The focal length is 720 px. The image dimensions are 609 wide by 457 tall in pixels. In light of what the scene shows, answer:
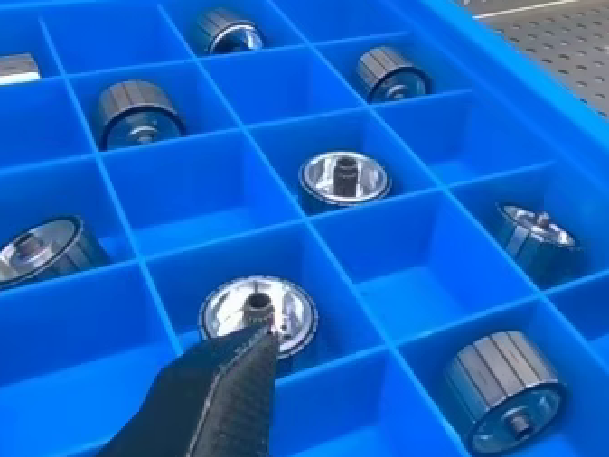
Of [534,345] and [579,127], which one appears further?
[579,127]

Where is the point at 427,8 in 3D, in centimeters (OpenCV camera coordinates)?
(5.4, -9.6, 31.3)

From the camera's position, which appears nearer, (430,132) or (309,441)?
(309,441)

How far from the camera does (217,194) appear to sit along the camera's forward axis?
263 mm

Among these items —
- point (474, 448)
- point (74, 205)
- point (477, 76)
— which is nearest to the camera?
point (474, 448)

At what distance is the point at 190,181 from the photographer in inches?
10.09

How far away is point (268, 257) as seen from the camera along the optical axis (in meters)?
0.217

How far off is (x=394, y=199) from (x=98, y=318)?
0.097 metres

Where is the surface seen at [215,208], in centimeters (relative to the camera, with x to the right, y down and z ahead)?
(-3.1, -0.7, 26.6)

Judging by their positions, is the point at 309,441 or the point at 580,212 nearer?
the point at 309,441

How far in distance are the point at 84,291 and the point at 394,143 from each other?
121 millimetres

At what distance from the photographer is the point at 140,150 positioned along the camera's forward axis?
24.2cm

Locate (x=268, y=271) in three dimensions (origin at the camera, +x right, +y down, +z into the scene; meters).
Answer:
(-0.010, 0.014, 0.218)

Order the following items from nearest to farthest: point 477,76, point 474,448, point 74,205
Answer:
point 474,448, point 74,205, point 477,76

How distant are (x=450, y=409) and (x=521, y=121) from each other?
0.128 m

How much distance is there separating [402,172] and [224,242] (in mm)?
79

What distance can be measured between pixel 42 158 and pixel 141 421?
0.220 meters

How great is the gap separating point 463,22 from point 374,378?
17.7 cm

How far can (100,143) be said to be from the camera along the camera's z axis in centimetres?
26.6

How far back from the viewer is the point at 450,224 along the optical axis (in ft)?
0.769

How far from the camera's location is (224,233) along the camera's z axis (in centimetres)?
26.0

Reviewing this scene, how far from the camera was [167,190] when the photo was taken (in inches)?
10.02

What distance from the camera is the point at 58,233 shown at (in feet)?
0.720
